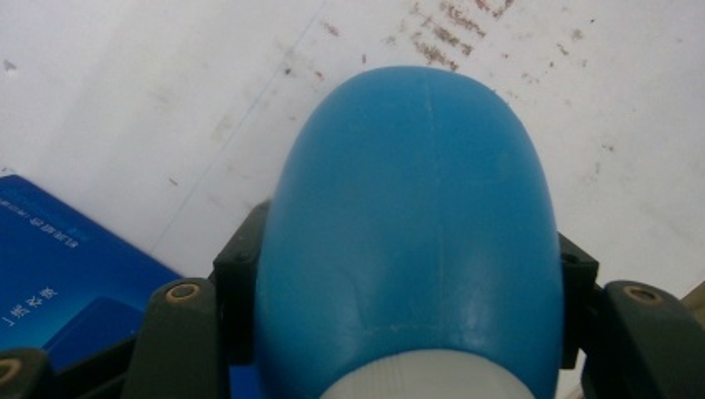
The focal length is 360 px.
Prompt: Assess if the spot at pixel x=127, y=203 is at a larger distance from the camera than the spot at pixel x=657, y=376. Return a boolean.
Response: True

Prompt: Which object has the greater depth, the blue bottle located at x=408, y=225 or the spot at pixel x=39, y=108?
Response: The spot at pixel x=39, y=108

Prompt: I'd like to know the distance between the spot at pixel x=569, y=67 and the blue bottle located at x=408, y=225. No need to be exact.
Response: About 20 centimeters

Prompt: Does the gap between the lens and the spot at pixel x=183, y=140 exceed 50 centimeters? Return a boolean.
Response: False

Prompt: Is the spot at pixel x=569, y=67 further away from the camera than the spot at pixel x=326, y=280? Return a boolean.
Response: True

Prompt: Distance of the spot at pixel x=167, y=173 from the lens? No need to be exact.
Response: About 22 centimeters

